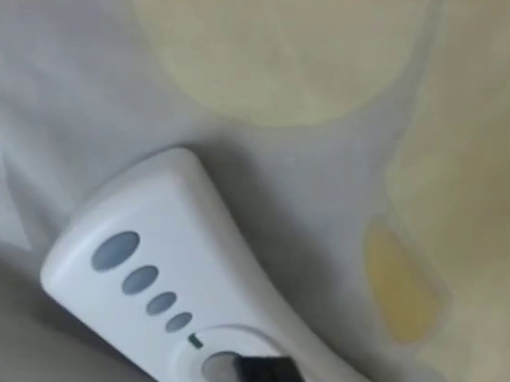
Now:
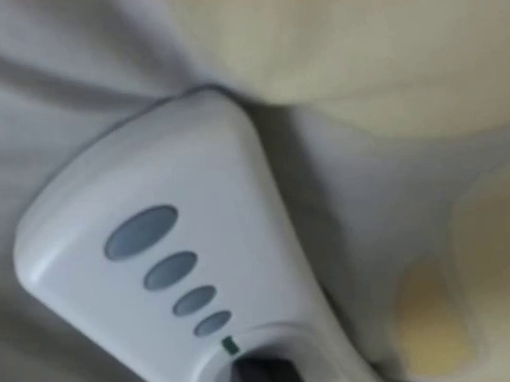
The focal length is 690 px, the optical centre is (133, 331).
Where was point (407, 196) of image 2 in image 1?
[334, 170]
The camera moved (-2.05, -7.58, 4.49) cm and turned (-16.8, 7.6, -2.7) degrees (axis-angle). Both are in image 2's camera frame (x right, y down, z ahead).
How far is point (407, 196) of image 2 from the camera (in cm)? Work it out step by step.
Match in image 1: (334, 170)
Lens distortion: small
With the camera's turn undone = (334, 170) rotated by (16.8, -7.6, 2.7) degrees = (268, -48)
Disparity in y = -48 − 196 = -244 px
Pixels from centre = -48 − 331 = -379 px
Depth = (focal length × move down − pixels from centre × move ahead) ÷ disparity = (690 × (-7.58) − (-379) × 4.49) ÷ (-244) = (-5230.2 − (-1701.71)) ÷ (-244) = -3528.49 ÷ (-244) = 14.5 cm
